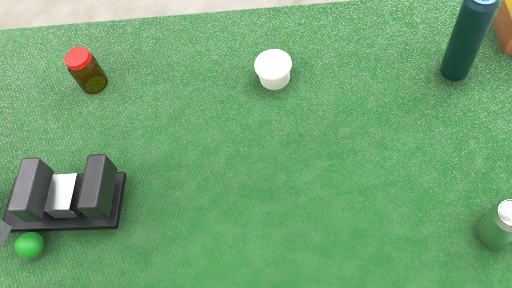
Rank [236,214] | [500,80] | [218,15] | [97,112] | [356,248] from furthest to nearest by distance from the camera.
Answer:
[218,15], [97,112], [500,80], [236,214], [356,248]

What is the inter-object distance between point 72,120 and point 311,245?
71.3 centimetres

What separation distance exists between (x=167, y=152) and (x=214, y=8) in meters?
1.471

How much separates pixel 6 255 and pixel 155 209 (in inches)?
14.06

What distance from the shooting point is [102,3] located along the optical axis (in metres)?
2.563

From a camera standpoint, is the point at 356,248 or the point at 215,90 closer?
the point at 356,248

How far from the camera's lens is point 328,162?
1.098m

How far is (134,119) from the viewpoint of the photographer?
122.6cm

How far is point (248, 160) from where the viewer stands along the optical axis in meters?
1.126

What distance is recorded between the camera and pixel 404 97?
1.161m

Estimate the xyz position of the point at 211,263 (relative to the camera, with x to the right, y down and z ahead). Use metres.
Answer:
(-0.096, 0.259, 1.013)

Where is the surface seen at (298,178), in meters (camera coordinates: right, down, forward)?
(0.099, 0.080, 1.087)

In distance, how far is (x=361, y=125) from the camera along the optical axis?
1.136 metres

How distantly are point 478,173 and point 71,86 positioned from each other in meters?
1.070

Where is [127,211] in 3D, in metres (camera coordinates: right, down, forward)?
(-0.302, 0.158, 1.098)

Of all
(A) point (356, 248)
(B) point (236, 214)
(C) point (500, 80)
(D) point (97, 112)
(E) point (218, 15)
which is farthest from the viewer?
(E) point (218, 15)

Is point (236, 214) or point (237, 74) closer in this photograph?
point (236, 214)

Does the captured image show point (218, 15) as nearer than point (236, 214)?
No

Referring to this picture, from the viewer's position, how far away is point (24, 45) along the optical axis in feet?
4.622

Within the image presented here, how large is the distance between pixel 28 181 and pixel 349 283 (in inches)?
28.19

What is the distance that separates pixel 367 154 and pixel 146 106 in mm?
584

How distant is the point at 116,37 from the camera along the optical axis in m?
1.380

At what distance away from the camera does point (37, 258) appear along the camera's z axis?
1.067m
